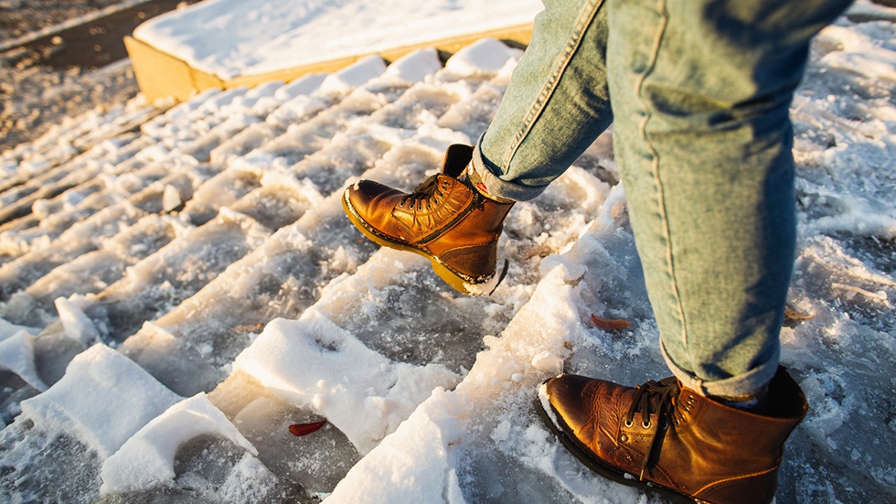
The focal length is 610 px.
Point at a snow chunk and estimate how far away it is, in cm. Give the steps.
Location: (338, 377)
Edges: (250, 346), (417, 404)
Apparent size = √((417 − 250)² + (404 − 346)²) = 177 px
Actual size ≈ 31.2 cm
Depth = focal length × actual size ÷ apparent size = 610 × 31.2 ÷ 177 = 107.5 cm
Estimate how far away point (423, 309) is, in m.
1.298
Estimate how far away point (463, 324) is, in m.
1.260
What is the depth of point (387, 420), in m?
1.038
